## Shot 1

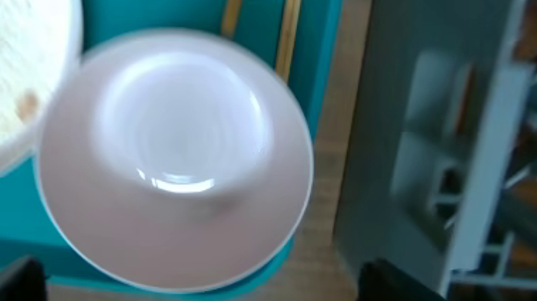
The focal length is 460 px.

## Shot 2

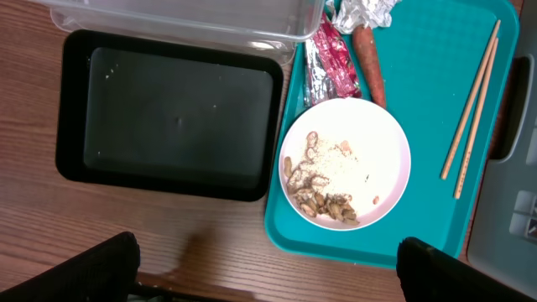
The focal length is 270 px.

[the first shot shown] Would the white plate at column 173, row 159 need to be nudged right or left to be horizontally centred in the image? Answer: Right.
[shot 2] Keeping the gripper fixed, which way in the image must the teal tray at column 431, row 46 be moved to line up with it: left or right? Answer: Left.
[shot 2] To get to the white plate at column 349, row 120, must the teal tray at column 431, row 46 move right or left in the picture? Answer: Left.
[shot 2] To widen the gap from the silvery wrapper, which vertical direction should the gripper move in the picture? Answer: Down.
